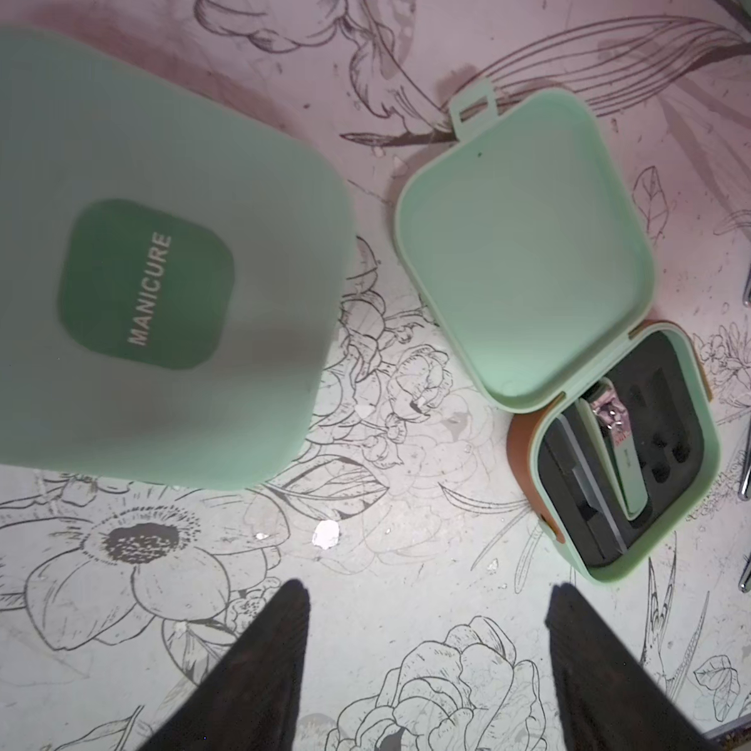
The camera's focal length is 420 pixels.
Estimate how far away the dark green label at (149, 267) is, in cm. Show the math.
Real size ≈ 4.0 cm
Endpoints: (127, 358), (164, 213)
Size in pixels = √((164 − 127)² + (358 − 213)²) = 150 px
Distance = focal length × real size / size in pixels = 420 × 4.0 / 150 = 11.2 cm
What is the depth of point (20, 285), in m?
0.109
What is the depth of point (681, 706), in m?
0.291
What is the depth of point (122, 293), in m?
0.118
